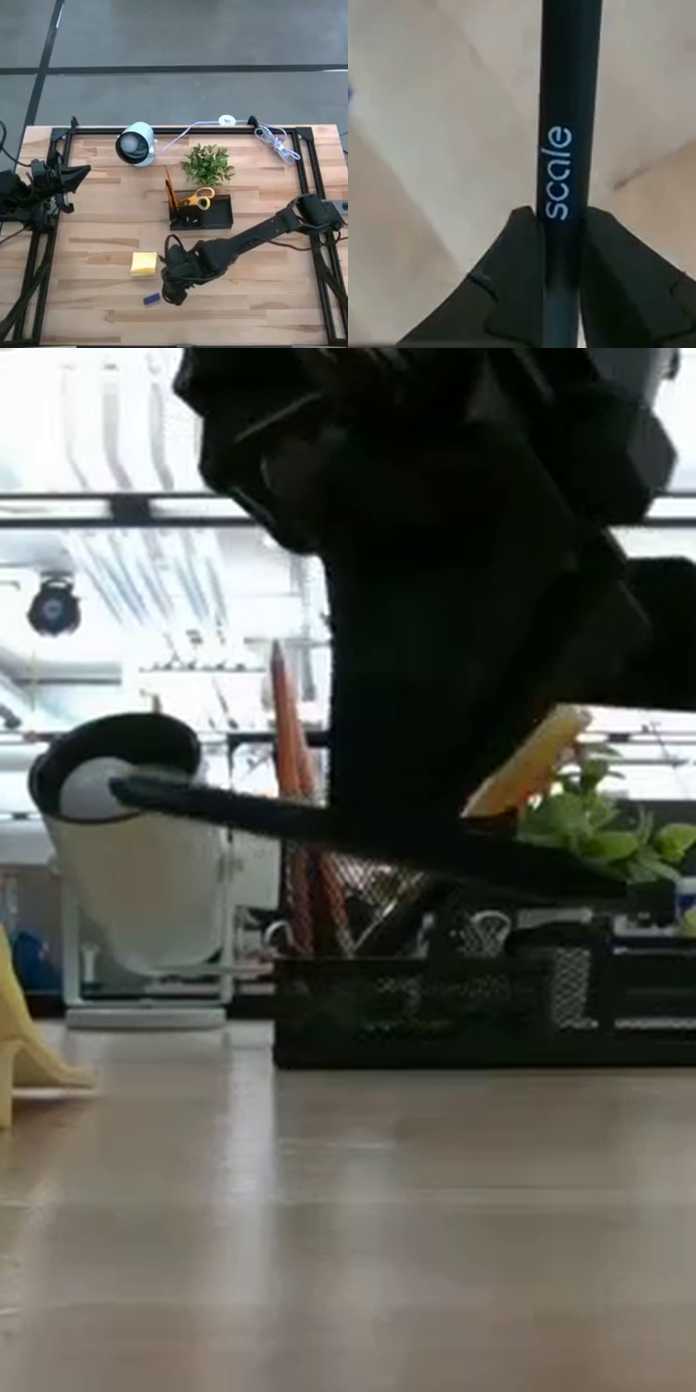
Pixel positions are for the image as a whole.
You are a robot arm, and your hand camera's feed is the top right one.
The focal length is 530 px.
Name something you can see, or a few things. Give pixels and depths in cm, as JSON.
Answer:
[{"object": "black pen", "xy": [565, 52], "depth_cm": 8.2}]

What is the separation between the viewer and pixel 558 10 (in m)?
0.081

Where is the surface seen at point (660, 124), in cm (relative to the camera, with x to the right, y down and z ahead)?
(4.1, -1.5, 15.8)

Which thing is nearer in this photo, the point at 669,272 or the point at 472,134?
the point at 669,272

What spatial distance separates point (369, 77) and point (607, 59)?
77mm

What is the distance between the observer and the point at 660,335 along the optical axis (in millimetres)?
65

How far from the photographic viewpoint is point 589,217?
102 mm

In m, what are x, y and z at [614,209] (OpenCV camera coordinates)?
(0.028, 0.011, 0.164)

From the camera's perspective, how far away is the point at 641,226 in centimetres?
16.3

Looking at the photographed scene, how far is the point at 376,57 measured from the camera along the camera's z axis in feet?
0.559

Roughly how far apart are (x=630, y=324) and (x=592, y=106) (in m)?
0.034

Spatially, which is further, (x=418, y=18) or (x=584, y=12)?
(x=418, y=18)

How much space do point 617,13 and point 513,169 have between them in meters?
0.057

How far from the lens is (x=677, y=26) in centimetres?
15.2

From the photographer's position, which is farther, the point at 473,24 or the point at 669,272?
the point at 473,24

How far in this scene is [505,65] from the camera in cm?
16.3

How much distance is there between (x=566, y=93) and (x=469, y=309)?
0.122 ft

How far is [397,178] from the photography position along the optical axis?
17.5 cm
